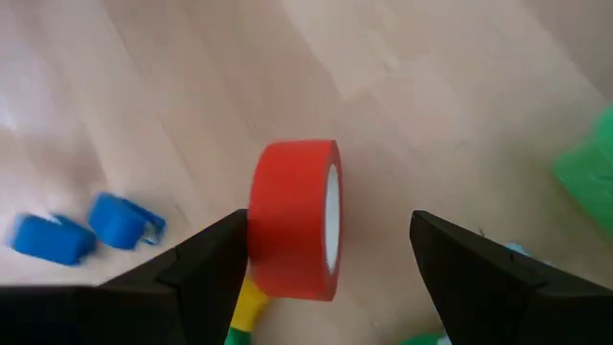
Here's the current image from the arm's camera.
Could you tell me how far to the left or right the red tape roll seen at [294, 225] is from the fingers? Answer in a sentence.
The side offset from the fingertips to the red tape roll seen at [294, 225] works out to 0.014 m left.
